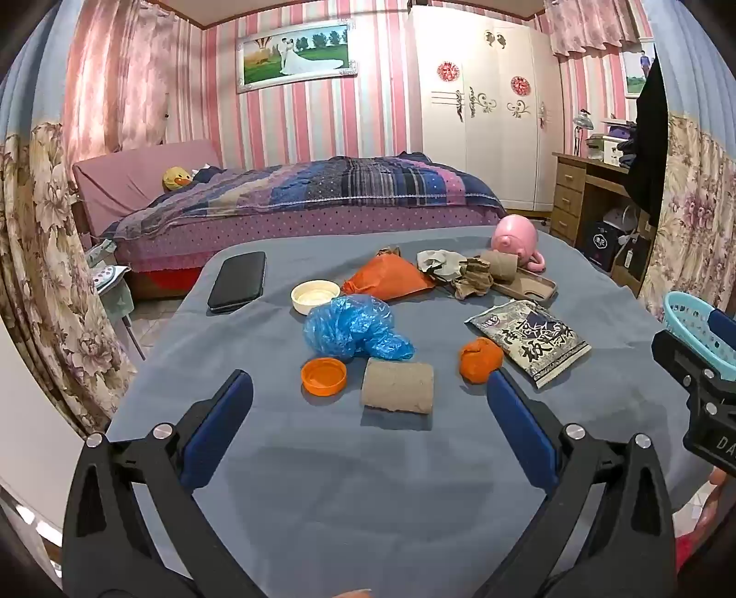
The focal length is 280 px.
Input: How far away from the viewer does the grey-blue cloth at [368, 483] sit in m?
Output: 0.16 meters, roughly.
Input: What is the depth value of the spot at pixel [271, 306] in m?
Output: Around 0.34 meters.
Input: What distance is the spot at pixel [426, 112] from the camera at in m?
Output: I'd say 2.07 meters.
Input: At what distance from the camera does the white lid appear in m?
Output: Looks like 0.35 meters.
